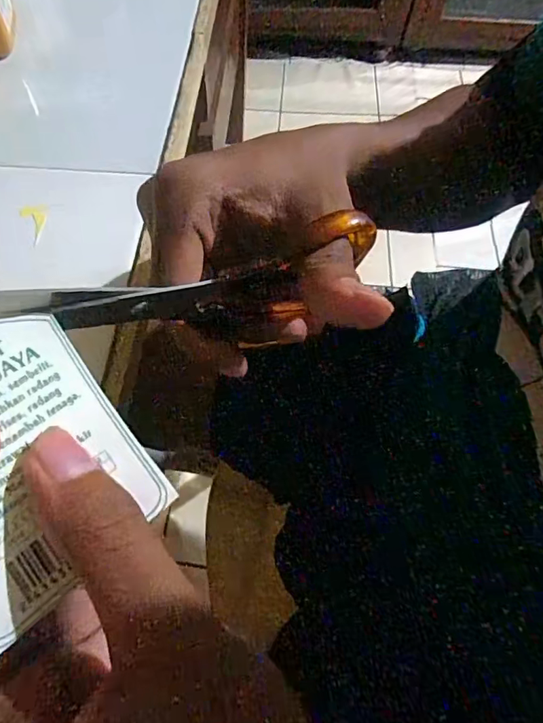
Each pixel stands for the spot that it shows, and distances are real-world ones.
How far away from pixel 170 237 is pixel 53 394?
0.255ft

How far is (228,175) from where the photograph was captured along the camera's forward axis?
0.180 m

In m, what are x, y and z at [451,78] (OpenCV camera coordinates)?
(0.538, -0.864, 1.480)

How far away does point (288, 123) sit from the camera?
54.58 inches

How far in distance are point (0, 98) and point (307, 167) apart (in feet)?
1.532

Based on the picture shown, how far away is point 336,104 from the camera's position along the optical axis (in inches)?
56.36

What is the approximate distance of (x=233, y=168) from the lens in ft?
0.597

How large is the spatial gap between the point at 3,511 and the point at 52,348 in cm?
4.3

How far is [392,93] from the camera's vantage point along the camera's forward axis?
57.08 inches

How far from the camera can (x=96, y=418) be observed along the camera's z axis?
13.8cm

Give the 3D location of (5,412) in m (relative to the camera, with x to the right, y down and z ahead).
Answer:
(-0.070, 0.013, 0.124)

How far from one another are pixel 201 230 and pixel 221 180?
2.0 cm

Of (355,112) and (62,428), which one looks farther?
(355,112)

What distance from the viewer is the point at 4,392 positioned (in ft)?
0.408

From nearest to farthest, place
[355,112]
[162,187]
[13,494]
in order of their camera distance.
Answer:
1. [13,494]
2. [162,187]
3. [355,112]

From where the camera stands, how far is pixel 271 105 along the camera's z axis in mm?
1407

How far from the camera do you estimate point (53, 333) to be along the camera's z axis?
0.134 m

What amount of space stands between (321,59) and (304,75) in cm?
8.3

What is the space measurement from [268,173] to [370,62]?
63.99 inches

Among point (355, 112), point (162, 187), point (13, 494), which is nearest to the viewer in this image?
point (13, 494)

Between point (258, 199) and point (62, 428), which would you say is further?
point (258, 199)

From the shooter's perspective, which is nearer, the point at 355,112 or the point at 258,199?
the point at 258,199

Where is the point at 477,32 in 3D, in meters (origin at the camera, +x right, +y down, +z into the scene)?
(0.611, -0.990, 1.455)
